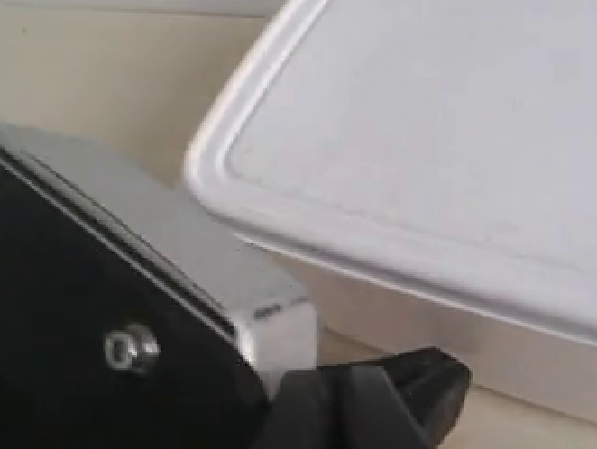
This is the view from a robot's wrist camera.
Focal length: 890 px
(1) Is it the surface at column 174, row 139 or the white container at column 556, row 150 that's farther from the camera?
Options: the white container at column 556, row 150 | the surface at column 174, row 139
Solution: the surface at column 174, row 139
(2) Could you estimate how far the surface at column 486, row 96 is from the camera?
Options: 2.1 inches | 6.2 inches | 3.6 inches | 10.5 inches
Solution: 10.5 inches
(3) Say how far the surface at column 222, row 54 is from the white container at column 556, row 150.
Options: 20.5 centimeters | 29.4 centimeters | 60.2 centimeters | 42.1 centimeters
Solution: 20.5 centimeters
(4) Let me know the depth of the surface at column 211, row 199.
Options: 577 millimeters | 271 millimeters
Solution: 271 millimeters
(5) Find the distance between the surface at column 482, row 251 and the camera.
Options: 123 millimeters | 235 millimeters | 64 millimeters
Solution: 235 millimeters
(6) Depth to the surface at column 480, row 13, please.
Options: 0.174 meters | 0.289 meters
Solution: 0.289 meters
